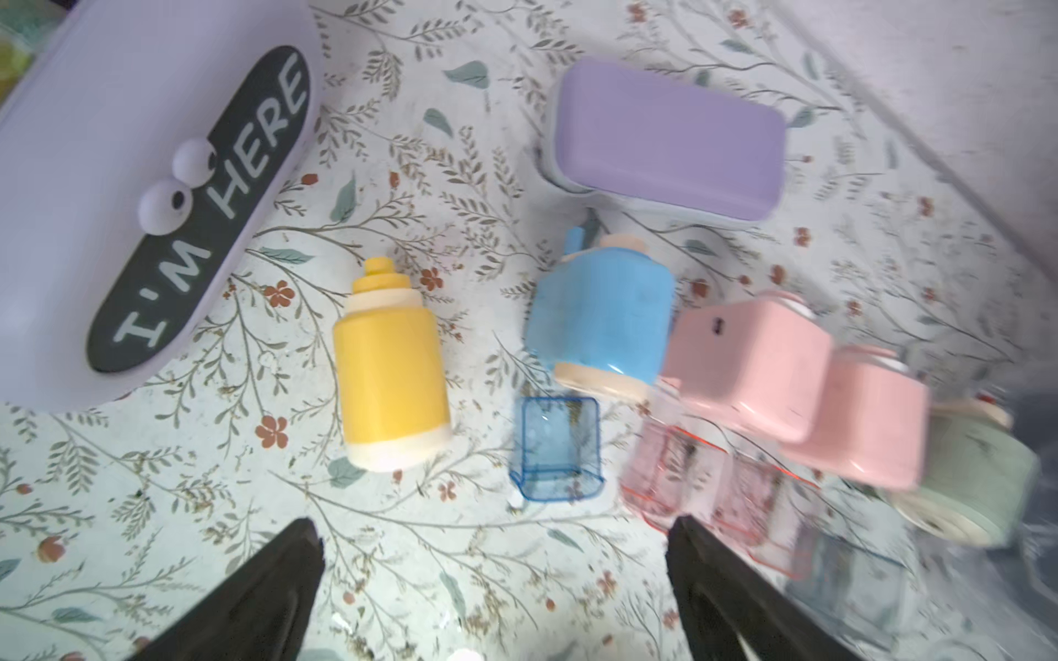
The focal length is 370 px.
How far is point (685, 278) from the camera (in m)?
0.28
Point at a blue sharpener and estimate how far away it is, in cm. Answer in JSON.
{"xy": [601, 319], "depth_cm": 17.2}
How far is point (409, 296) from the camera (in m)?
0.16
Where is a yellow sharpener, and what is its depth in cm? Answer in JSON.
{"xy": [392, 373], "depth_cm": 15.1}
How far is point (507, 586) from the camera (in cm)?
23.7
